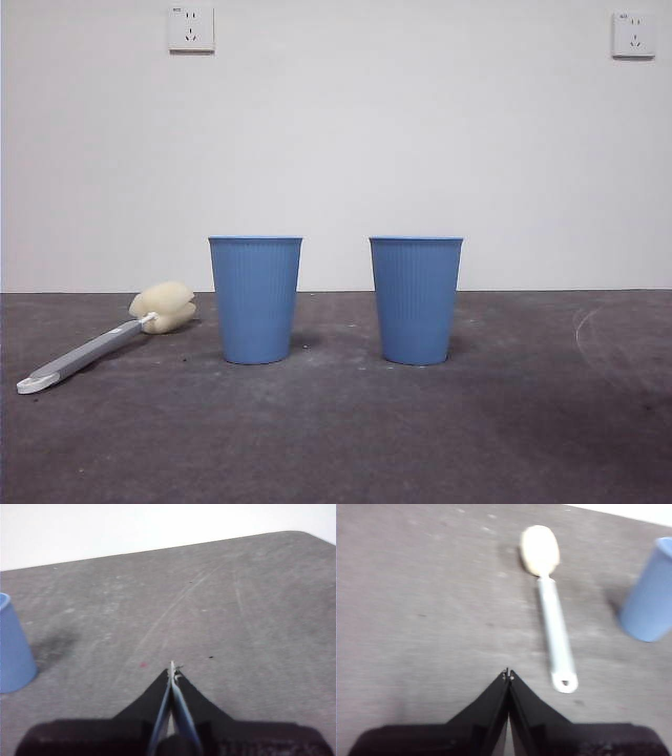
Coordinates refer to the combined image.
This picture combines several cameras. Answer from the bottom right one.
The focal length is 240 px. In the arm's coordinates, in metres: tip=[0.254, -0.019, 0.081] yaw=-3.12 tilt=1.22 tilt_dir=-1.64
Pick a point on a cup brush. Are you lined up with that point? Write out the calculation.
Cup brush: pixel (553, 619)
Going straight down, the gripper lands at: (486, 735)
Gap right in the picture ≈ 0.065 m
Gap up in the picture ≈ 0.131 m
Picture right, in the arm's axes = (cos(yaw), sin(yaw)) = (cos(-3.12), sin(-3.12)) = (-1.000, -0.022)
Picture up, in the arm's axes = (-sin(yaw), cos(yaw)) = (0.022, -1.000)
Move = gap right × picture right + gap up × picture up = 0.065 × (-1.000, -0.022) + 0.131 × (0.022, -1.000) = (-0.062, -0.132) m
New position = tip + move = (0.254, -0.019) + (-0.062, -0.132) = (0.192, -0.151) m
Distance to move = √((-0.062)² + (-0.132)²) = 0.146 m
Lined up (within 0.02 m)? 0.146 ≥ 0.02, so no
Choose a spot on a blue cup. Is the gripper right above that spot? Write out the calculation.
Blue cup: pixel (650, 593)
Going straight down, the gripper lands at: (486, 735)
Gap right in the picture ≈ 0.163 m
Gap up in the picture ≈ 0.147 m
Picture right, in the arm's axes = (cos(yaw), sin(yaw)) = (cos(-3.12), sin(-3.12)) = (-1.000, -0.022)
Picture up, in the arm's axes = (-sin(yaw), cos(yaw)) = (0.022, -1.000)
Move = gap right × picture right + gap up × picture up = 0.163 × (-1.000, -0.022) + 0.147 × (0.022, -1.000) = (-0.160, -0.151) m
New position = tip + move = (0.254, -0.019) + (-0.160, -0.151) = (0.094, -0.170) m
Distance to move = √((-0.160)² + (-0.151)²) = 0.220 m
Lined up (within 0.02 m)? 0.220 ≥ 0.02, so no
